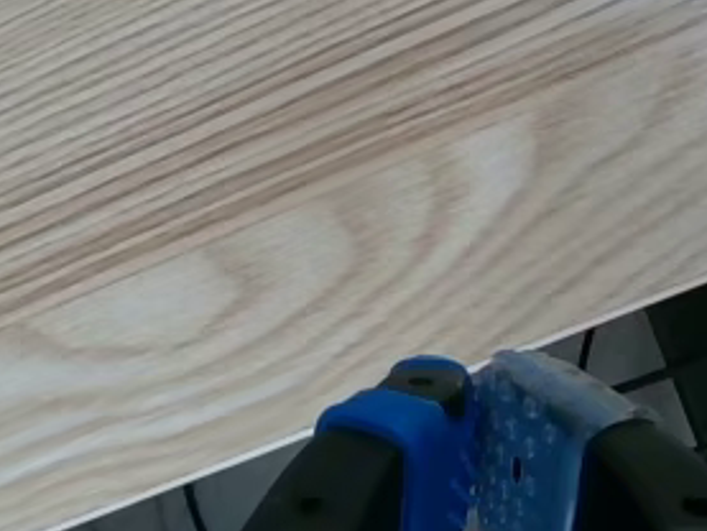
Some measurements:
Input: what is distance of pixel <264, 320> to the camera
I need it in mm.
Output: 161 mm
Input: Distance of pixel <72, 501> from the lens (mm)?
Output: 165 mm
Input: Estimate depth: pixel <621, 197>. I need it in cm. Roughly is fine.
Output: 15 cm
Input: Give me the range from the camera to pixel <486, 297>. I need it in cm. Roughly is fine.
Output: 16 cm
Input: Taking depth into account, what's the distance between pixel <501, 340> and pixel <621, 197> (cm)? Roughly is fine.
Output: 3 cm
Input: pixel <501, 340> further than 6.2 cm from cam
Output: Yep
